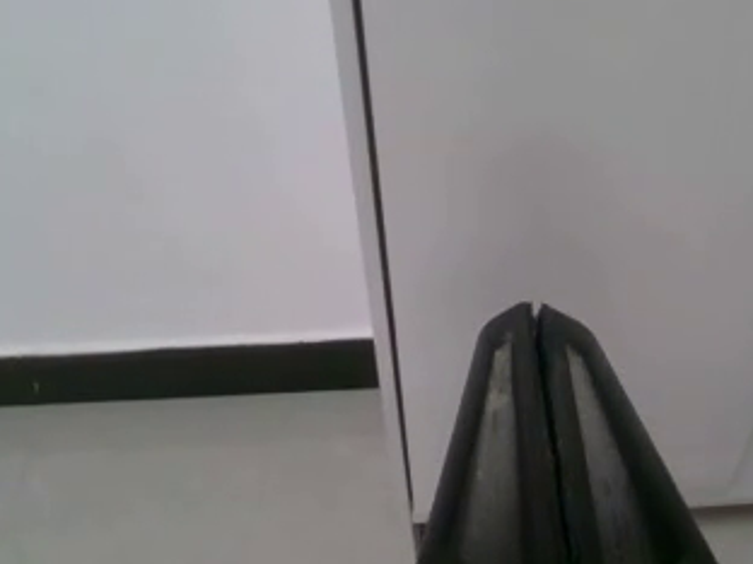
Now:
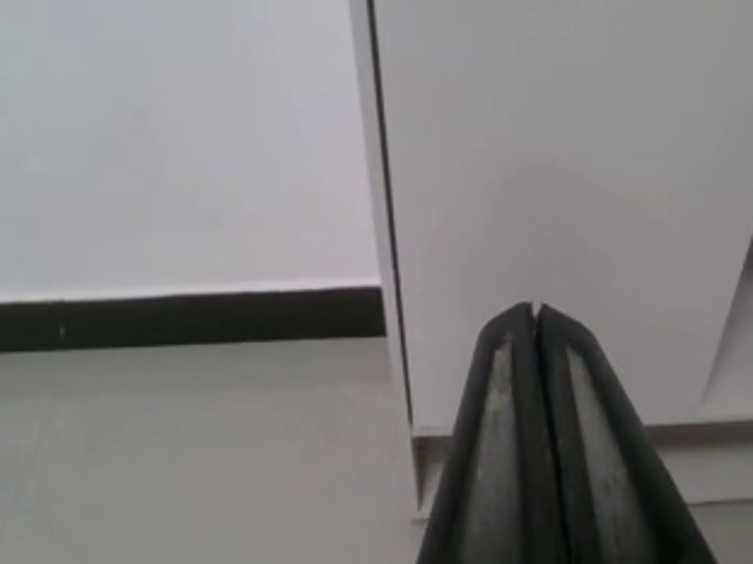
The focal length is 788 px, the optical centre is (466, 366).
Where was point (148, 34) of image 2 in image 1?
[119, 78]
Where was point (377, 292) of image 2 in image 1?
[370, 342]
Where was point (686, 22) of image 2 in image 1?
[733, 98]
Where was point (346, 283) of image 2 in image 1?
[338, 335]
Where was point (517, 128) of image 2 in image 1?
[532, 215]
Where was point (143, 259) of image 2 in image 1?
[121, 311]
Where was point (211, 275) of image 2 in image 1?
[195, 328]
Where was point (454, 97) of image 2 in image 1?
[459, 182]
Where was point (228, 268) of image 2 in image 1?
[213, 321]
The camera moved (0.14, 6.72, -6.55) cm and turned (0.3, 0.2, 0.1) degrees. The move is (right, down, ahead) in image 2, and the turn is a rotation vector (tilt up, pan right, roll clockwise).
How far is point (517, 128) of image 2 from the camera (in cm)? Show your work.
Same point in image 1: (532, 215)
Lens distortion: small
Corrected for the turn = (532, 215) rotated by (-0.3, -0.2, -0.1) degrees = (529, 219)
Disparity in y = 219 − 128 = 91 px
Pixels from centre = 219 − 366 = -147 px
Depth = (focal length × move down − pixels from centre × move ahead) ÷ disparity = (788 × 6.72 − (-147) × (-6.55)) ÷ 91 = (5295.36 − 962.85) ÷ 91 = 4332.51 ÷ 91 = 47.6 cm
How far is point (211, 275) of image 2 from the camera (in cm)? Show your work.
Same point in image 1: (195, 328)
Lens distortion: small
Corrected for the turn = (195, 328) rotated by (-0.3, -0.2, -0.1) degrees = (192, 333)
Disparity in y = 333 − 275 = 58 px
Pixels from centre = 333 − 366 = -33 px
Depth = (focal length × move down − pixels from centre × move ahead) ÷ disparity = (788 × 6.72 − (-33) × (-6.55)) ÷ 58 = (5295.36 − 216.15) ÷ 58 = 5079.21 ÷ 58 = 87.6 cm
